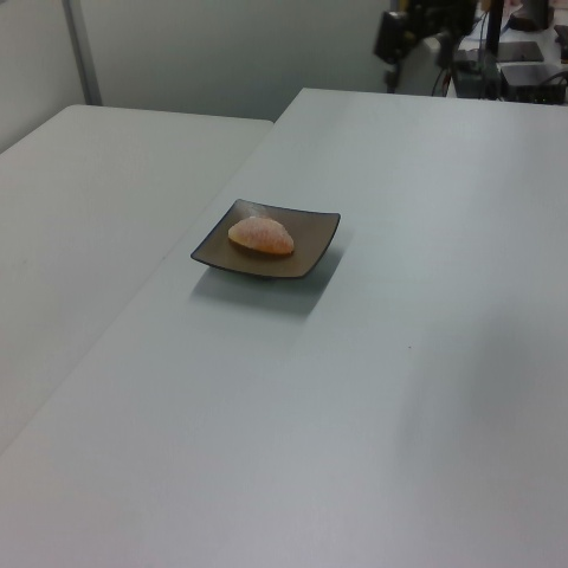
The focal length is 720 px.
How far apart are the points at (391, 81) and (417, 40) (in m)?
0.06
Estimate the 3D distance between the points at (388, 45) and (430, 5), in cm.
6.7
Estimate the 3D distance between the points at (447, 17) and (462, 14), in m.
0.05
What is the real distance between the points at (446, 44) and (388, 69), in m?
0.10
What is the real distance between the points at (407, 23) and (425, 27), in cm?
2.5
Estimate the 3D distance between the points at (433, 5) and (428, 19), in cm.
3.1
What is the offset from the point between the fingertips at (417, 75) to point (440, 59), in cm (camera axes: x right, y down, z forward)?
3.5, -2.5, 1.1
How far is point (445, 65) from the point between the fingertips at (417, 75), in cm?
4.4
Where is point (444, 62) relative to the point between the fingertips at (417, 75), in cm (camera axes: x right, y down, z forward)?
3.9, -2.0, 0.6
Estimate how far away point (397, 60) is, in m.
0.94
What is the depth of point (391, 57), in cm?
92.5
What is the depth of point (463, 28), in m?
0.98
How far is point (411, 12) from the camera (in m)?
0.91
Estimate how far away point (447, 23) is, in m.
0.93
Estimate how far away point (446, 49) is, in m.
0.99
